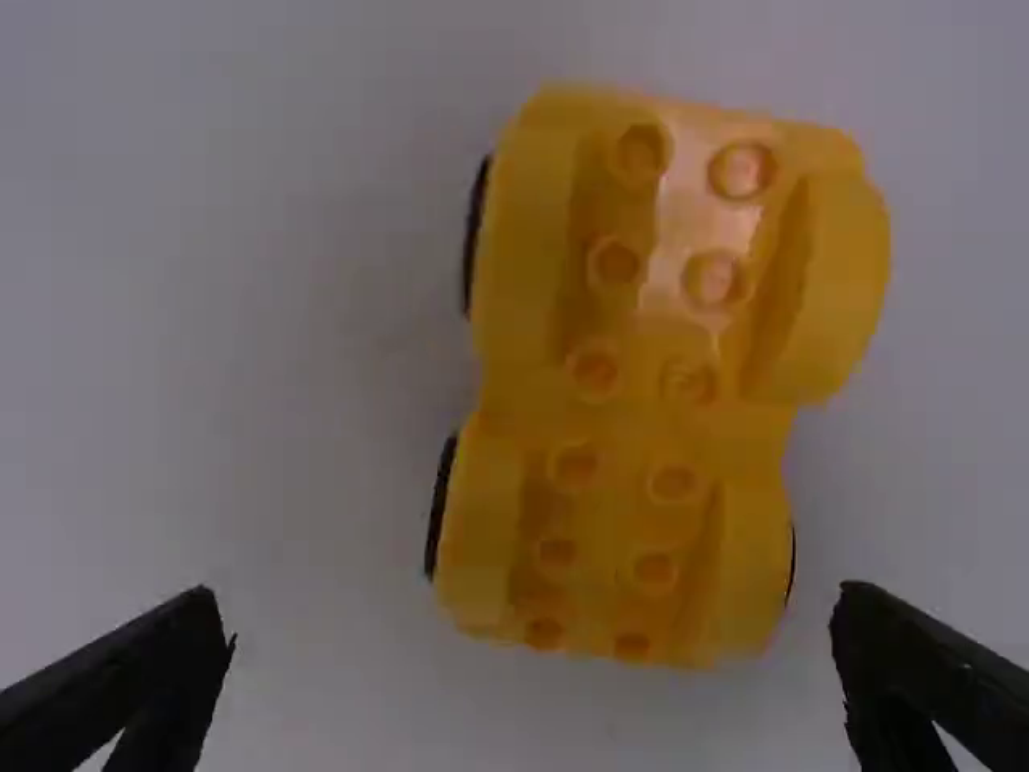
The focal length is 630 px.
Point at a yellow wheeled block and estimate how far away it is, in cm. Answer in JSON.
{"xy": [677, 266], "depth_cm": 9.1}
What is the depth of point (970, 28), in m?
0.103
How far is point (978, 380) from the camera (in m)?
0.121
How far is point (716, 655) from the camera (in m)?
0.101
